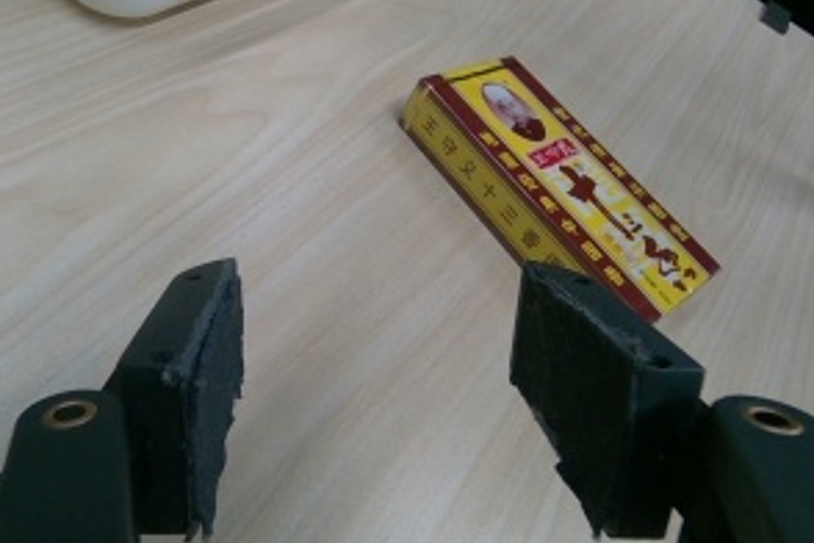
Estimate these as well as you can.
Before I go further, how long is the box located at (549, 189) in millimeters? Tell me briefly. -> Approximately 120 mm.
